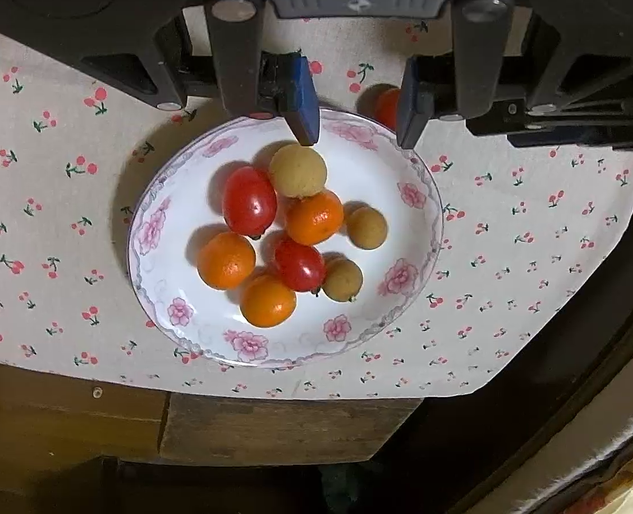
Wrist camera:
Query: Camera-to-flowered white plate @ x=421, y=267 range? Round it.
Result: 27 centimeters
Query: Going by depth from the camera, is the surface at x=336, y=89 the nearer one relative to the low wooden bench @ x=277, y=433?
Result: yep
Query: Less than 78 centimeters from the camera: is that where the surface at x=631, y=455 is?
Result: yep
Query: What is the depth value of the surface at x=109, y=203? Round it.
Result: 23 centimeters
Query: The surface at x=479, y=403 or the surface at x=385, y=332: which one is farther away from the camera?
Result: the surface at x=479, y=403
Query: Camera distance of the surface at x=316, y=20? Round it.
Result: 19 centimeters
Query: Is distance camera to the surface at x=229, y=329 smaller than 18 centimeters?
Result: nope
